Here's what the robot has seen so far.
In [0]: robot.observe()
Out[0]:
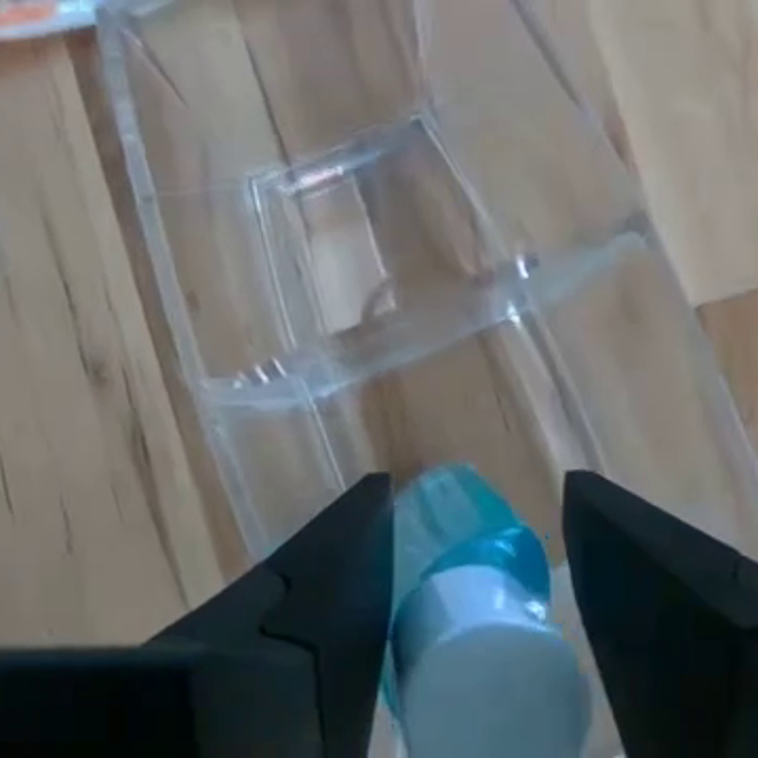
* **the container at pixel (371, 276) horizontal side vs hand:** Left.
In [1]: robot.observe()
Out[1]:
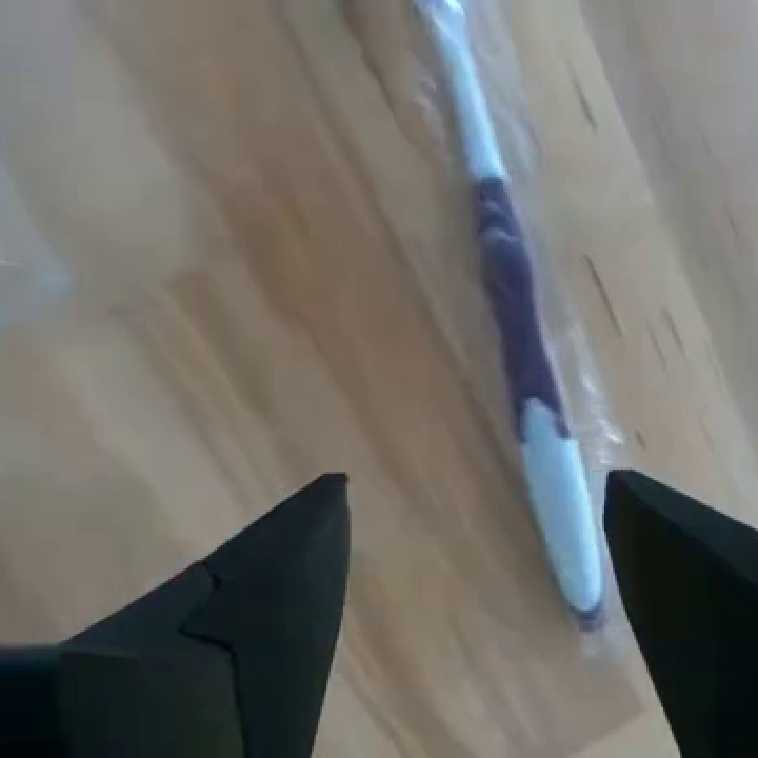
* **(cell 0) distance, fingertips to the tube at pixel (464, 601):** 27 mm.
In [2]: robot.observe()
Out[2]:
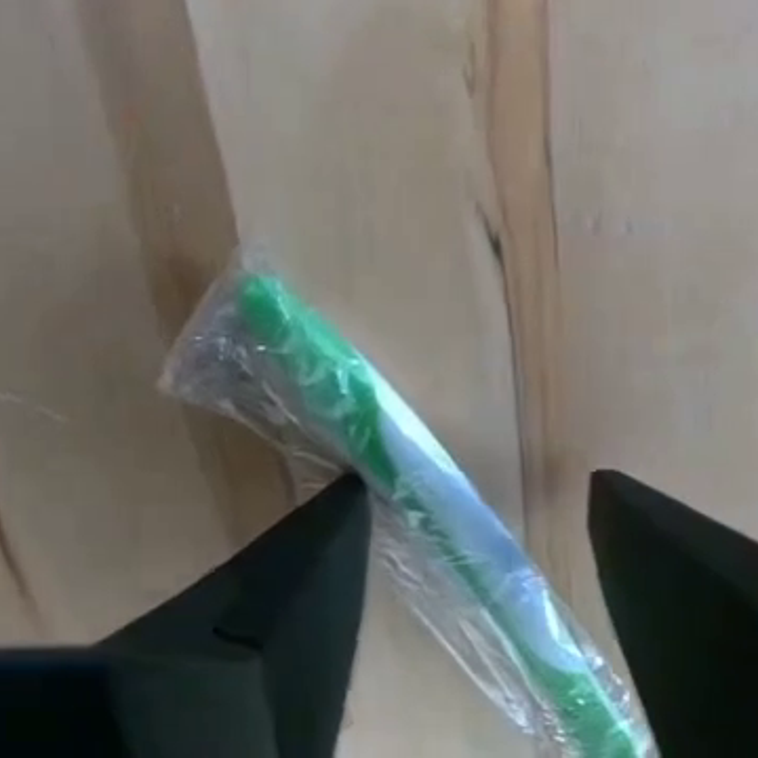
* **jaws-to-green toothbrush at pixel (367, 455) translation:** 18 mm left / 13 mm up / 11 mm back.
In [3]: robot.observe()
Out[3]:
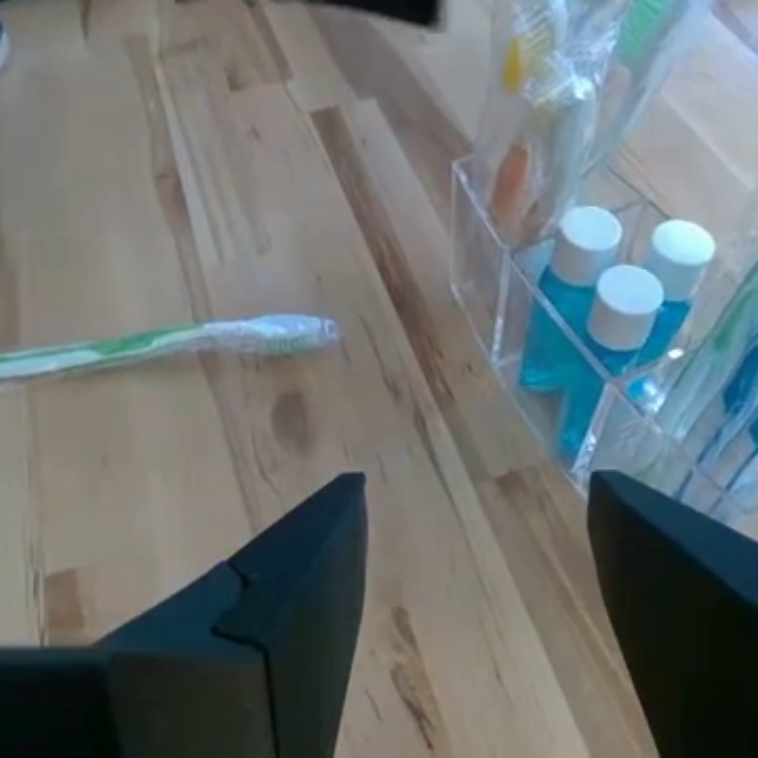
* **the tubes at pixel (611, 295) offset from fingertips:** 51 mm right / 2 mm up / 125 mm forward.
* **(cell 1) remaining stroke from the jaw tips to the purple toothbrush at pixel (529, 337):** 58 mm.
